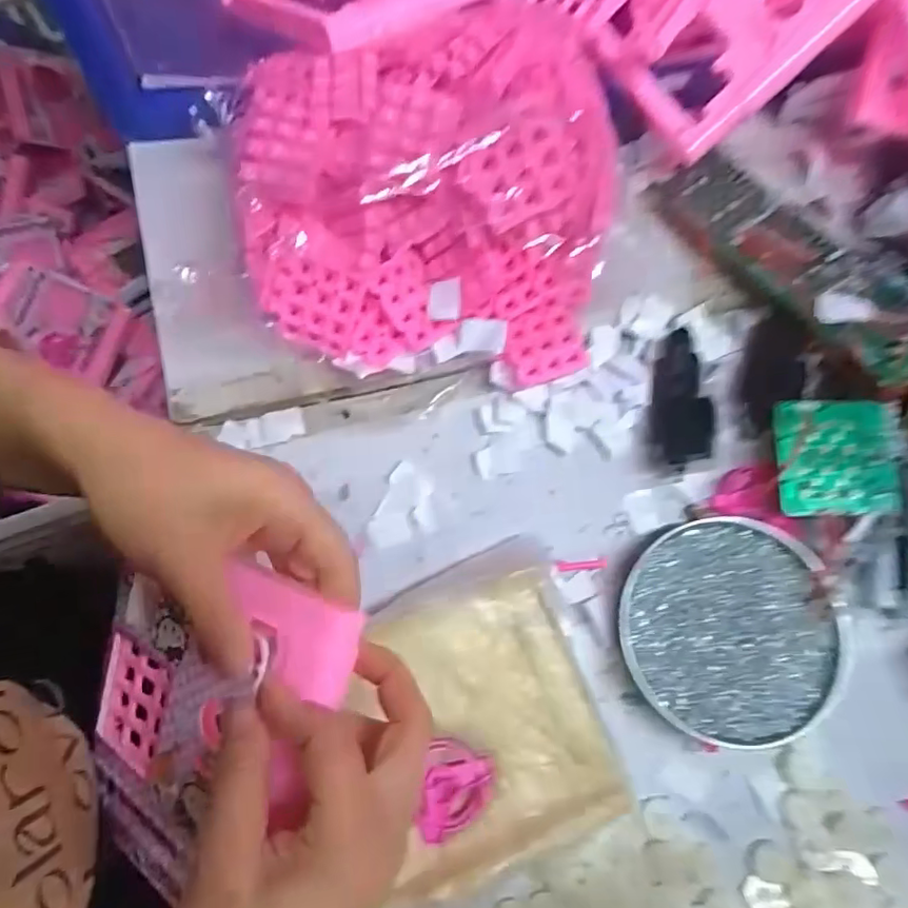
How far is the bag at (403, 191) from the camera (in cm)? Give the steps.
Endpoints: (515, 0), (515, 385)
Physical span ~ 24.6 cm
Span in pixels = 385 - 0 = 385 px
Focal length ~ 590 px
Depth = focal length * physical span / span in pixels = 590 * 24.6 / 385 = 37.7 cm
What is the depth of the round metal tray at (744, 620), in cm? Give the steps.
Endpoints: (731, 517), (731, 750)
Physical span ~ 14.6 cm
Span in pixels = 750 - 517 = 233 px
Depth = focal length * physical span / span in pixels = 590 * 14.6 / 233 = 37.0 cm
